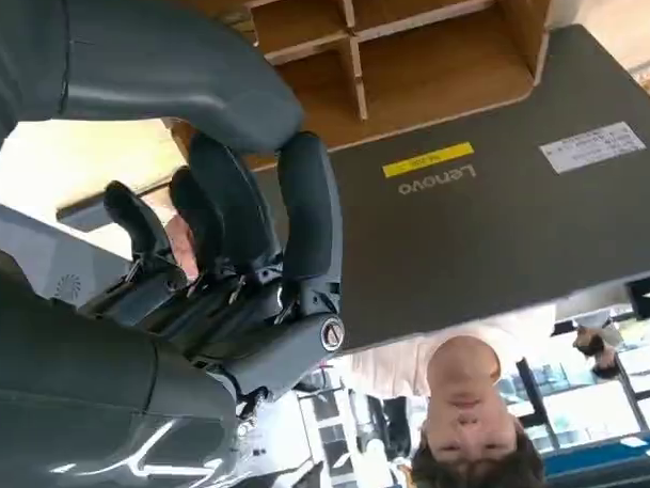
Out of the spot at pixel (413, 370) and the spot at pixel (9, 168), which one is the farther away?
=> spot at pixel (413, 370)
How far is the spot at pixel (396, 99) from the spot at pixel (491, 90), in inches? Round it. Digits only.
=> 2
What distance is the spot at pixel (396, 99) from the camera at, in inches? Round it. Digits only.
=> 10
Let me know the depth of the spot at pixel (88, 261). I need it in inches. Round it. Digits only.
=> 56
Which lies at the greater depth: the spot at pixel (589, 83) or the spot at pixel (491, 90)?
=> spot at pixel (589, 83)
